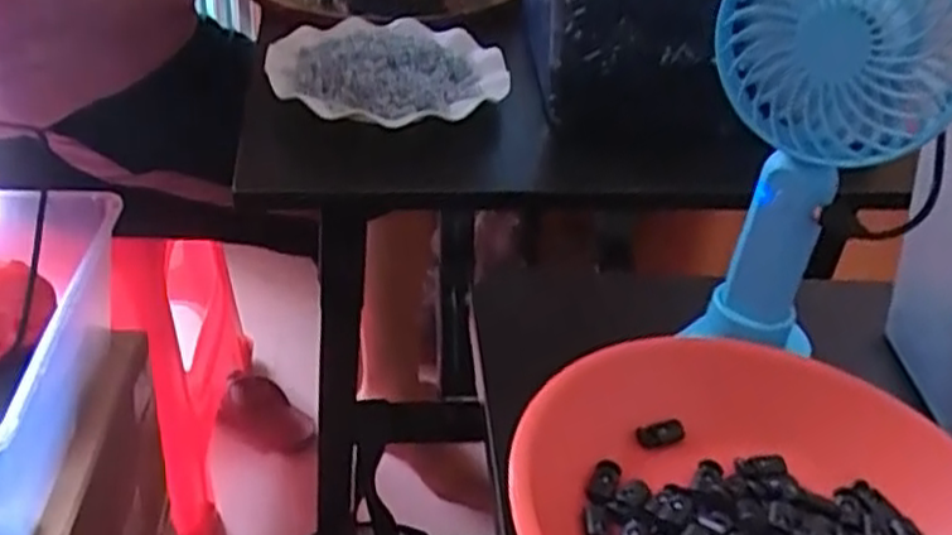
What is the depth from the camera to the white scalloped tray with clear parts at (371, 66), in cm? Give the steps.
Edge pixels: (264, 69), (511, 75)
Real span across the view ≈ 19.8 cm
Span in pixels = √((511 − 264)² + (75 − 69)²) = 247 px
Focal length ≈ 880 px
Depth = focal length × real span / span in pixels = 880 × 19.8 / 247 = 70.5 cm
